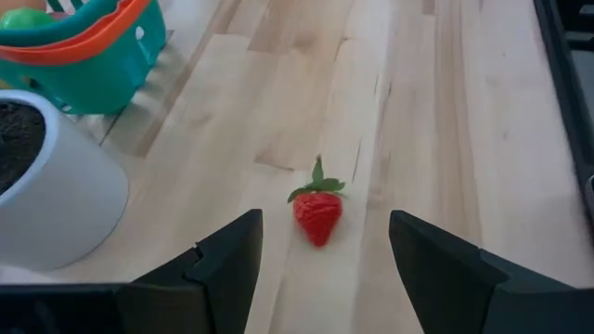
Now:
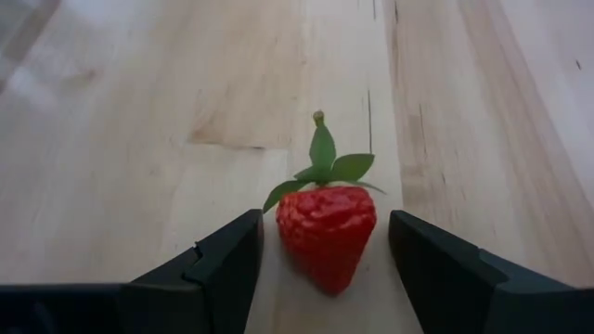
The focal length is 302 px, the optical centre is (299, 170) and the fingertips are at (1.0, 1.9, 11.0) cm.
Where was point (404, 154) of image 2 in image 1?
[373, 180]
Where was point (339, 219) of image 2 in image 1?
[319, 207]
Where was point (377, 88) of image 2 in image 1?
[366, 139]
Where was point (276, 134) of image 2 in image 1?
[301, 162]
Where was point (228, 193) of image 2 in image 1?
[271, 193]
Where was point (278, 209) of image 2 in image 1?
[294, 201]
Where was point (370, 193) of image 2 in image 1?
[340, 198]
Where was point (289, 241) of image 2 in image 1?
[296, 215]
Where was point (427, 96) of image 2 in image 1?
[396, 147]
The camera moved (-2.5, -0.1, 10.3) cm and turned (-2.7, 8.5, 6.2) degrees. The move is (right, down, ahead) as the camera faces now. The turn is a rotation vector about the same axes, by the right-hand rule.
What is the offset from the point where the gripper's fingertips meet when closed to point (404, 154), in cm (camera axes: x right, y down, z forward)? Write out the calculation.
Same point in image 1: (373, 180)
Lens distortion: small
With the camera's turn undone = (373, 180) rotated by (2.7, -8.5, -6.2) degrees = (327, 160)
Parallax in x = 327 - 404 = -77 px
Pixels from centre = 327 - 299 = 28 px
Depth = (focal length * move right - pixels from centre * move ahead) / parallax = (302 * (-2.5) - 28 * 10.3) / (-77) = (-755 - 288.4) / (-77) = -1043.4 / (-77) = 13.6 cm
Right of the camera = (x - centre x) * depth / focal length = (404 - 299) * 13.6 / 302 = 4.7 cm
Down from the camera = (y - centre y) * depth / focal length = (154 - 170) * 13.6 / 302 = -0.7 cm
From the fingertips = (right, down, depth) - fingertips = (4.7, -0.7, 13.6) - (1.0, 1.9, 11.0) = (3.7, -2.6, 2.6) cm
If I closed now, would that point be between the fingertips? no
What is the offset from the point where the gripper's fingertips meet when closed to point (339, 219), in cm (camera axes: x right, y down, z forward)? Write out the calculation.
Same point in image 1: (319, 207)
Lens distortion: small
With the camera's turn undone = (319, 207) rotated by (2.7, -8.5, -6.2) degrees = (277, 193)
Parallax in x = 277 - 339 = -62 px
Pixels from centre = 277 - 299 = -22 px
Depth = (focal length * move right - pixels from centre * move ahead) / parallax = (302 * (-2.5) - (-22) * 10.3) / (-62) = (-755 - (-226.6)) / (-62) = -528.4 / (-62) = 8.5 cm
Right of the camera = (x - centre x) * depth / focal length = (339 - 299) * 8.5 / 302 = 1.1 cm
Down from the camera = (y - centre y) * depth / focal length = (219 - 170) * 8.5 / 302 = 1.4 cm
From the fingertips = (right, down, depth) - fingertips = (1.1, 1.4, 8.5) - (1.0, 1.9, 11.0) = (0.1, -0.5, -2.5) cm
If I closed now, would that point be between the fingertips? maybe
